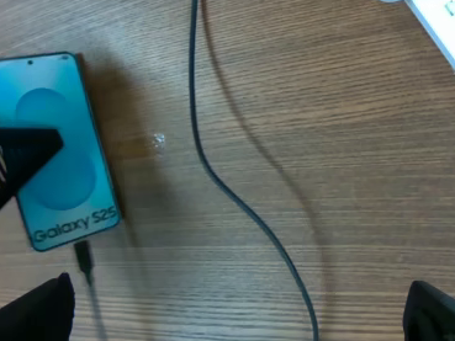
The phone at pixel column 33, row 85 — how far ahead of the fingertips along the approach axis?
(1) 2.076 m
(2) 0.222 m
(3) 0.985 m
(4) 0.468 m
2
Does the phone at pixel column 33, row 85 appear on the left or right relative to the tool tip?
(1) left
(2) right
1
